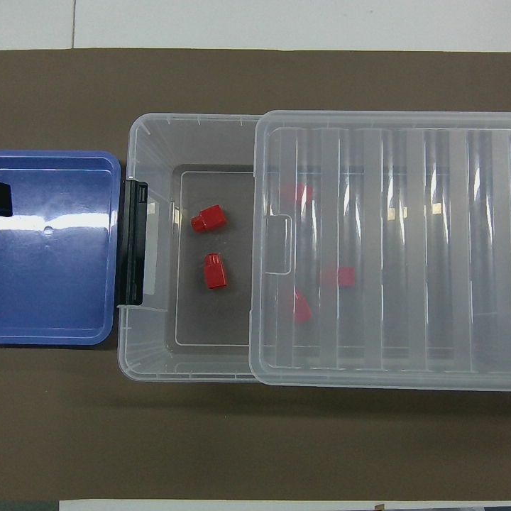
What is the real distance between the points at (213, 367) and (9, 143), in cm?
54.9
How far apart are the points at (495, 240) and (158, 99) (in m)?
0.621
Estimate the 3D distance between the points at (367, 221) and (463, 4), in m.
0.536
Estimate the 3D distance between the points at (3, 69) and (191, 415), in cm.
71.4
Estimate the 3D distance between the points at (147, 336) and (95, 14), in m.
0.606
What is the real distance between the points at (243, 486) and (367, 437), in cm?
22.4
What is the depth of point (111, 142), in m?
0.881
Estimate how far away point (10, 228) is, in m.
0.854
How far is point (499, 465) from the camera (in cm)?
81.4
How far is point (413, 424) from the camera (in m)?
0.822
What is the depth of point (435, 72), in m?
0.891
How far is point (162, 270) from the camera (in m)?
0.842
